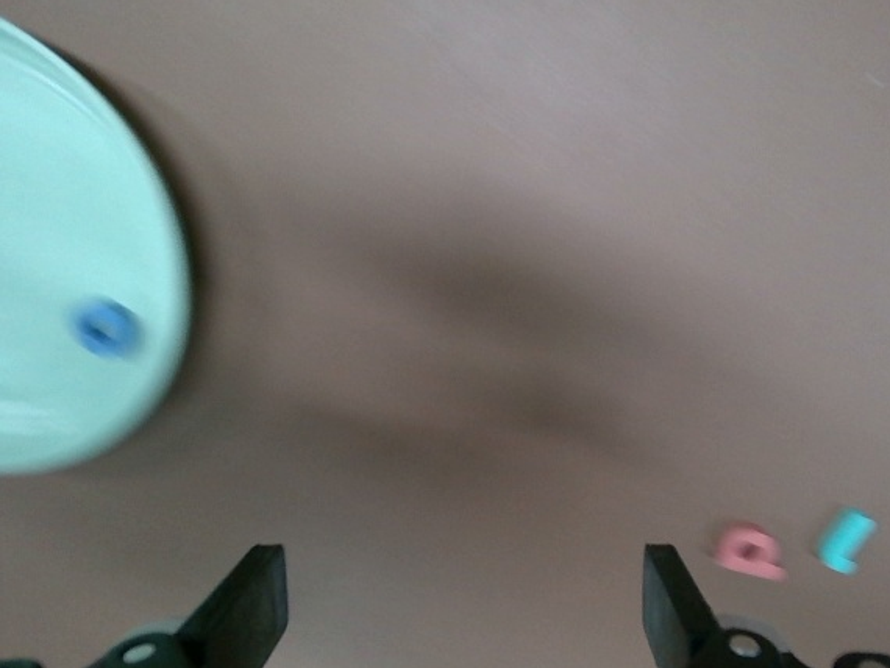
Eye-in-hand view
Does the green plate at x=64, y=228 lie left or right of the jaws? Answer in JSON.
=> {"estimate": "left"}
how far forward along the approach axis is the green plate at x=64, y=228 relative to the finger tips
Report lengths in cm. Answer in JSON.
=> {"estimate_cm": 10.7}
